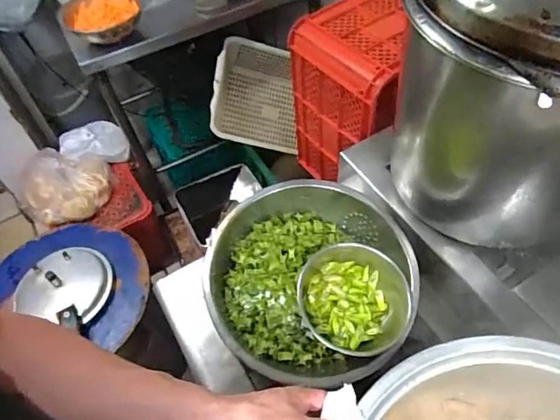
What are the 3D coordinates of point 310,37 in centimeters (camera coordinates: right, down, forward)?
(6.8, -38.8, 100.5)

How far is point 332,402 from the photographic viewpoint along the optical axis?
1.688 feet

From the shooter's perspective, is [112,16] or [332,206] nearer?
[332,206]

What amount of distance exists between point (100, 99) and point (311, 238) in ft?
4.636

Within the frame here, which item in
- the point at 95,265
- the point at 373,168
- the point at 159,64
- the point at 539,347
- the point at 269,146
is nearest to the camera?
the point at 539,347

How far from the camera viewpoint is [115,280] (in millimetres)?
1229

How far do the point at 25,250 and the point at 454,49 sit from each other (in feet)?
4.074

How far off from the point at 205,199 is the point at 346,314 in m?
0.804

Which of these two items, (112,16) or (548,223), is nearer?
(548,223)

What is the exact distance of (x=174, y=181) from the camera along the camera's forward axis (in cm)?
172.0

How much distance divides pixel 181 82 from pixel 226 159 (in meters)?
0.375

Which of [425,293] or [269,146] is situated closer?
[425,293]

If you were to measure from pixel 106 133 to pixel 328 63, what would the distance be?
1018 mm

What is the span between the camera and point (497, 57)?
44.7cm

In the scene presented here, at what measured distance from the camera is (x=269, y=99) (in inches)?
60.07

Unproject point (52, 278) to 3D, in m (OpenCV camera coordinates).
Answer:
(-0.601, 0.182, 1.187)

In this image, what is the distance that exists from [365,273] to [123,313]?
0.746m

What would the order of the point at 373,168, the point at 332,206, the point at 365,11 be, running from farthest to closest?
the point at 365,11, the point at 373,168, the point at 332,206

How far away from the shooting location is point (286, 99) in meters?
1.511

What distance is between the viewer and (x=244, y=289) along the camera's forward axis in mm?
715

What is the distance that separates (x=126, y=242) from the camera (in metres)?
1.300

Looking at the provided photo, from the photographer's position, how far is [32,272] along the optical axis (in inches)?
47.26

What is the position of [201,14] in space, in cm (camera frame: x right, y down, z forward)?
(-22.6, -56.7, 129.8)
